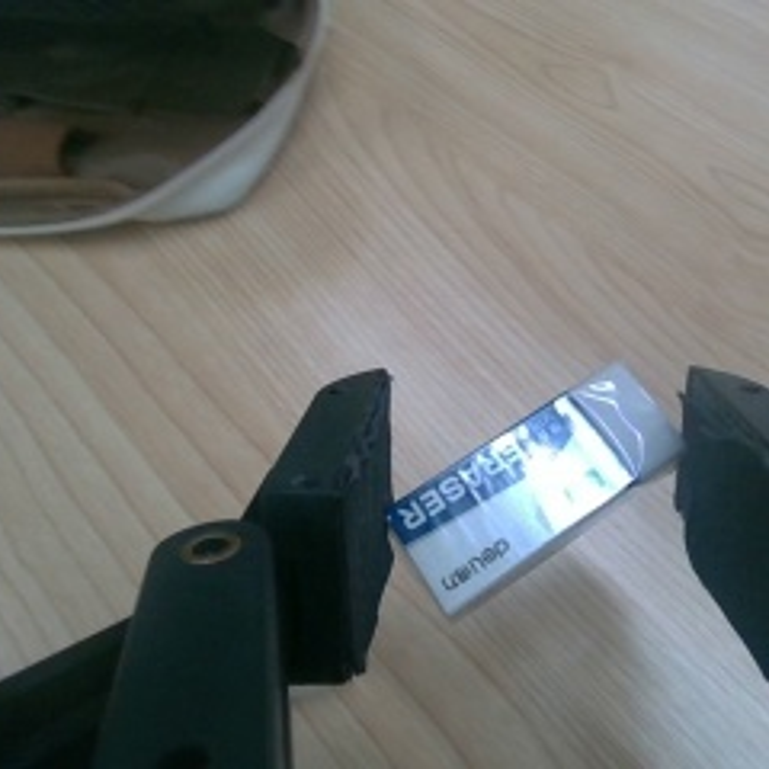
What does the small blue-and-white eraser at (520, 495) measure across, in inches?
Approximately 0.6 in.
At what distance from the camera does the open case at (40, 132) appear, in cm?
Approximately 21.1 cm.
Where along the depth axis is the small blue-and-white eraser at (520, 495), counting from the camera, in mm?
Approximately 87 mm.
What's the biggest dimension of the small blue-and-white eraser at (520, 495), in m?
Approximately 0.037 m.
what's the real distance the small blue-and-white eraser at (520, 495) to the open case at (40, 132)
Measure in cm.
Approximately 20.7 cm.
